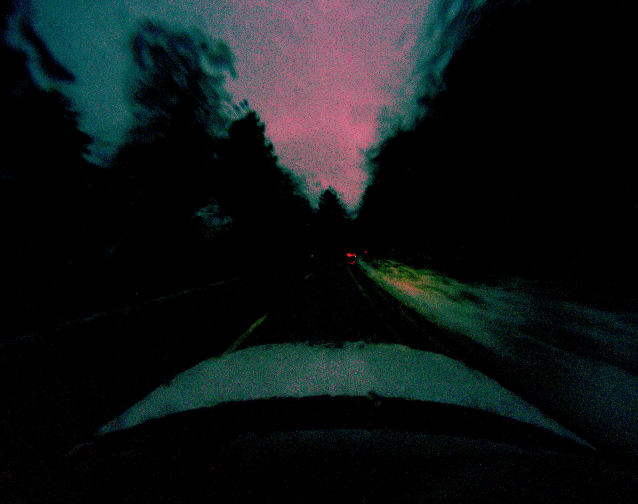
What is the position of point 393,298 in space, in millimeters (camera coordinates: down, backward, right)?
(1472, -7389, 2184)

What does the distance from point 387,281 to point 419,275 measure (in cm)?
285

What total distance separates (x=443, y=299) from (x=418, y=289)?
1.87 meters

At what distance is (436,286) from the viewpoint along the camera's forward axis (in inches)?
307

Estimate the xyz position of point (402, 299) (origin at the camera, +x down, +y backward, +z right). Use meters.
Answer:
(1.41, -7.02, 2.32)

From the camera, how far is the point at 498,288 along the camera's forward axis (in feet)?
18.2

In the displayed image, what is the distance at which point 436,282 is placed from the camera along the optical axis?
8172mm

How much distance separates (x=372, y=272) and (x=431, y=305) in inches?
410

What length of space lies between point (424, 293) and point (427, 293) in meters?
0.12

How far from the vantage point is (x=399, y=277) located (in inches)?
451

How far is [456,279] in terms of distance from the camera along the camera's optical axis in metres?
7.34

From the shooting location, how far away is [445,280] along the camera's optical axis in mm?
7861

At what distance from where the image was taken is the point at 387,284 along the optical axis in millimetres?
11598

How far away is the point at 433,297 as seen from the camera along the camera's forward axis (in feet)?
24.5

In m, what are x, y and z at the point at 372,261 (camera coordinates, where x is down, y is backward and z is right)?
(1.08, -24.02, 4.95)

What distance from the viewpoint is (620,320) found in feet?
10.3
